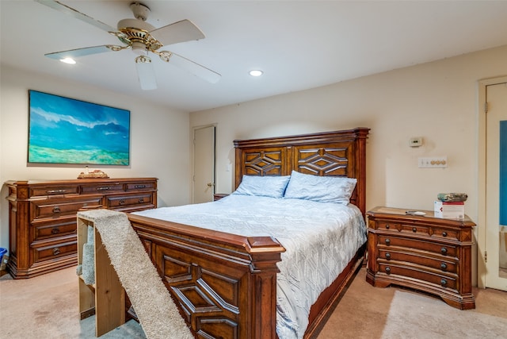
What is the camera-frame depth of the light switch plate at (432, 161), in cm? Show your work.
Opposite edges: (417, 163), (447, 162)
True size parallel to the image plane ≈ 32.3 cm
Size in pixels = √((447 − 417)² + (163 − 162)²) = 30 px
Focal length ≈ 230 px
Depth = focal length × true size ÷ size in pixels = 230 × 32.3 ÷ 30 = 247.6 cm
